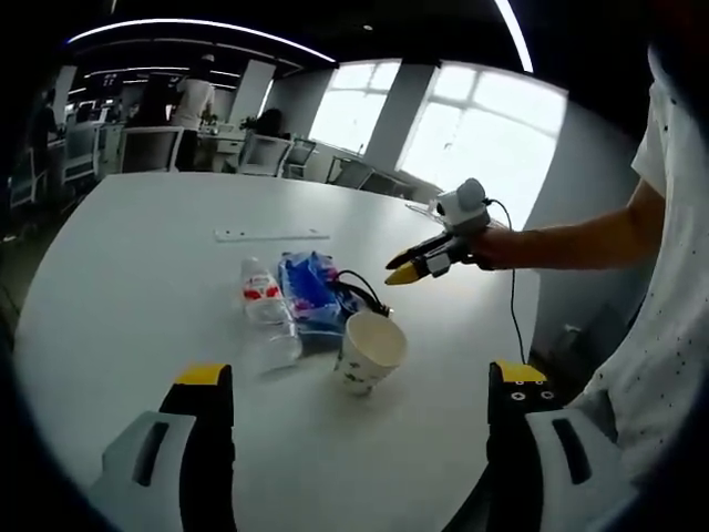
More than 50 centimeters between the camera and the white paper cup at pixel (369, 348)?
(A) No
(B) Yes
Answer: A
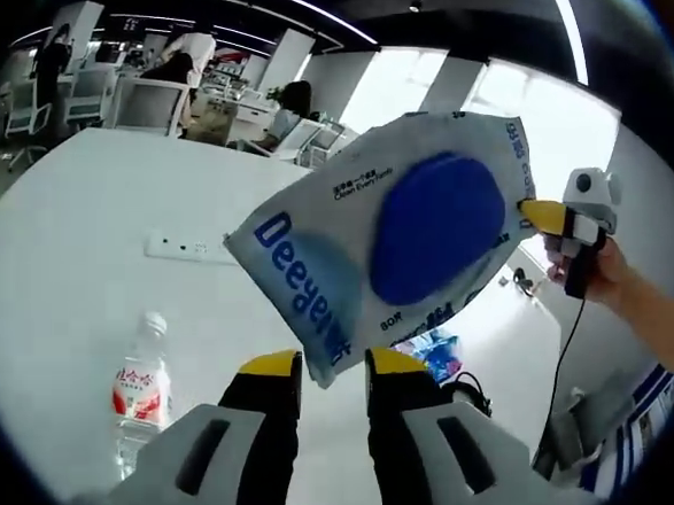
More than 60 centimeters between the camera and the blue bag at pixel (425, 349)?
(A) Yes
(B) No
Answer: B
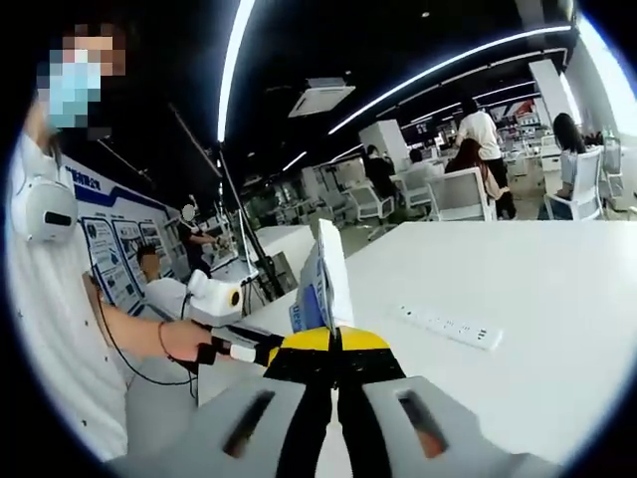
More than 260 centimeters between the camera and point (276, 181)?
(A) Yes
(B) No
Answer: A
